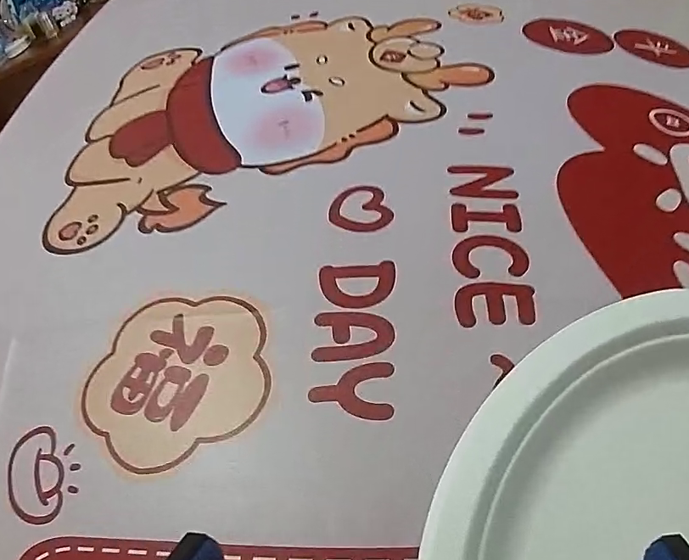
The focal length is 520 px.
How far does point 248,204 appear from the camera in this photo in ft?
0.88

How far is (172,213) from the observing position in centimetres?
27.6

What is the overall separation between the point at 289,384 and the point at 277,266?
0.06 metres

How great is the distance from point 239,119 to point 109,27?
310 mm

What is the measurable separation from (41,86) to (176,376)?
1.327 ft

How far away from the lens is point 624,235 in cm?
22.4

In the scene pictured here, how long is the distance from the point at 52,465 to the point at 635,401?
0.25 metres

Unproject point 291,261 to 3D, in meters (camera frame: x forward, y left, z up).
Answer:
(0.241, 0.024, 0.009)

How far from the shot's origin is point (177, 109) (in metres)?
0.34

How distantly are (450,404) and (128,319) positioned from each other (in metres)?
0.16

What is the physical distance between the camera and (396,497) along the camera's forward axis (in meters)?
0.17

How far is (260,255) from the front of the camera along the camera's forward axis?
24.7 centimetres

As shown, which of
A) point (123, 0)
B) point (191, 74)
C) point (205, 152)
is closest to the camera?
point (205, 152)

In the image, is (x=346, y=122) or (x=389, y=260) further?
(x=346, y=122)

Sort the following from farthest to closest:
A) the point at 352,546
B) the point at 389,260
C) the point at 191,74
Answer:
the point at 191,74, the point at 389,260, the point at 352,546

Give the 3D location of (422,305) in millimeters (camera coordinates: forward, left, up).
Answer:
(217, -33, -10)

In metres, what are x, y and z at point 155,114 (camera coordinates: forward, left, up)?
(0.341, 0.134, 0.120)

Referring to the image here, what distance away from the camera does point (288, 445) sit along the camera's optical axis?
0.627ft

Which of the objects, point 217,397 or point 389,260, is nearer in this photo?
point 217,397

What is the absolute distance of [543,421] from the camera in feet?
0.58

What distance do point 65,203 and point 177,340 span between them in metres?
0.16

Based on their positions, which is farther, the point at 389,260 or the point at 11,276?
the point at 11,276

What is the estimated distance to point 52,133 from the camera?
0.37m
